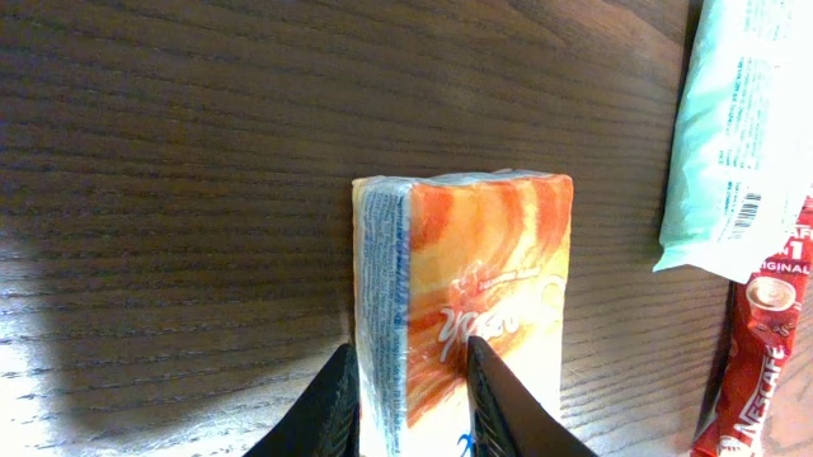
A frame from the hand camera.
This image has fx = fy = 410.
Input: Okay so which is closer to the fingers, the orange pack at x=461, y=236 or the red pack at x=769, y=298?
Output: the orange pack
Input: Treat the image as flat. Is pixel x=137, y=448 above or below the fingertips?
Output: below
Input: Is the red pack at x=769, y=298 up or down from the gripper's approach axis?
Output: down
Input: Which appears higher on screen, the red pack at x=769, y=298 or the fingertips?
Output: the red pack at x=769, y=298
